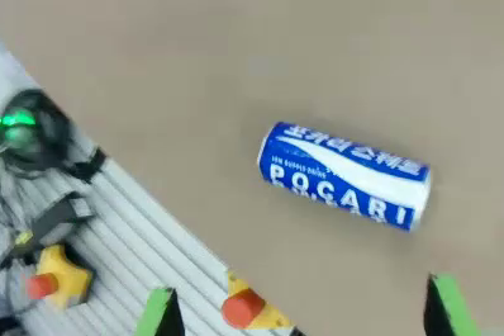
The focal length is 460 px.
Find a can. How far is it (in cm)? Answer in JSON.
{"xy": [345, 176], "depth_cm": 34.1}
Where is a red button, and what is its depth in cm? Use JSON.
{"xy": [242, 310], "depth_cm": 46.7}
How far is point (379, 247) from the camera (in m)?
0.382
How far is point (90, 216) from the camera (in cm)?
68.0
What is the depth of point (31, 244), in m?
0.683
